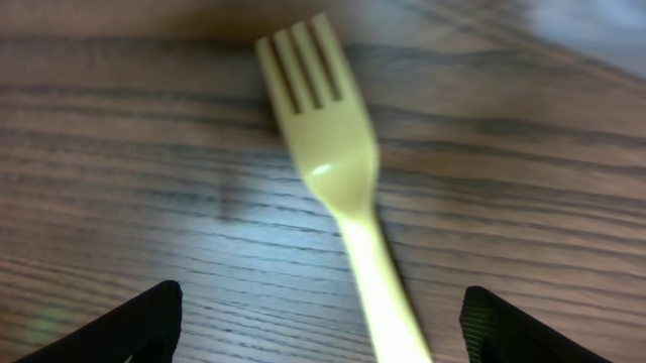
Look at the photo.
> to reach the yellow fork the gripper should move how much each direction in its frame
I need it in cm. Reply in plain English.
The yellow fork is 0.1 cm left, 4.9 cm up and 3.0 cm forward.
